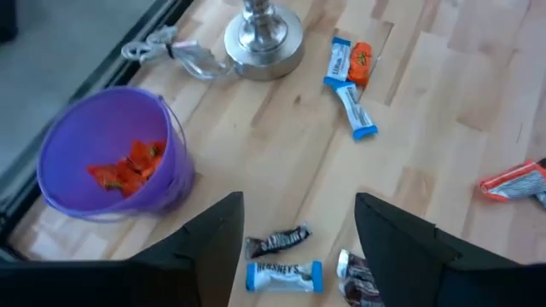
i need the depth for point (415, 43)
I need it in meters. 0.434
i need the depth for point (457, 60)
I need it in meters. 0.414
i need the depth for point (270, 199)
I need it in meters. 0.366
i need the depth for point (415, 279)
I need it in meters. 0.069
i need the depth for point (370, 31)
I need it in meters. 0.451
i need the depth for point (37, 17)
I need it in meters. 1.923
